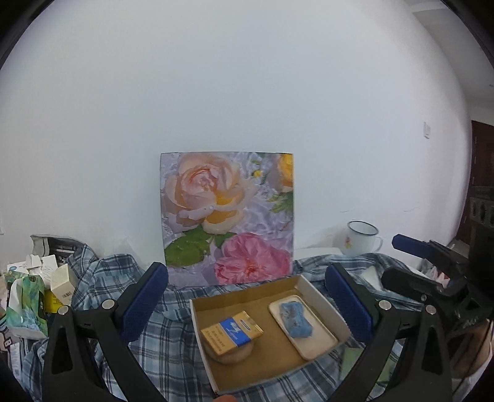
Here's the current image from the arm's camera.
In photo terms, if a rope tied to the white enamel mug is pulled leftwards, does the white enamel mug move away from the centre or toward the centre?
(1) away from the centre (2) toward the centre

2

Moving the white enamel mug which way, right or left, would make it less off-centre in the picture?
(1) right (2) left

2

Viewed upside down, would the blue tissue pack look higher in the photo than the white enamel mug?
(1) yes (2) no

1

Would the floral board near (227, 205) slide through a gap that the white enamel mug only barely fits through?
(1) yes (2) no

2

If a lidar swept both from the same distance, which of the blue tissue pack or the floral board near (227, 205) would it hit with fewer beams?
(1) the blue tissue pack (2) the floral board

1

